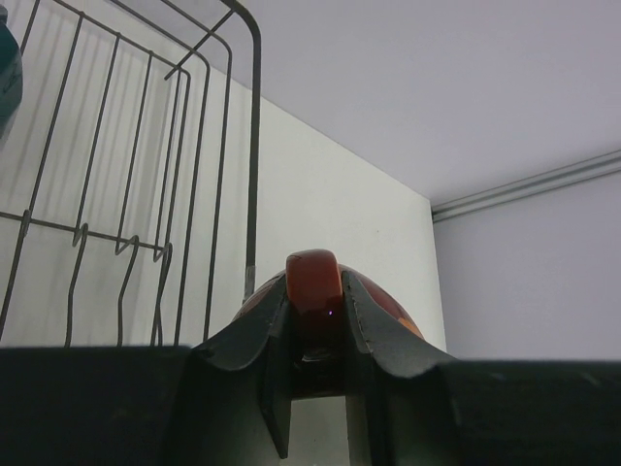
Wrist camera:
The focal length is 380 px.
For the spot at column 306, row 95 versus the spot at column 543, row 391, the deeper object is the spot at column 306, row 95.
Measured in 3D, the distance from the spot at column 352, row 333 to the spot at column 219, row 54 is 16.8 inches.
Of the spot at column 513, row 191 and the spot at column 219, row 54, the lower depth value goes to the spot at column 219, row 54.
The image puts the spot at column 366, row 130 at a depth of 22.4 inches.
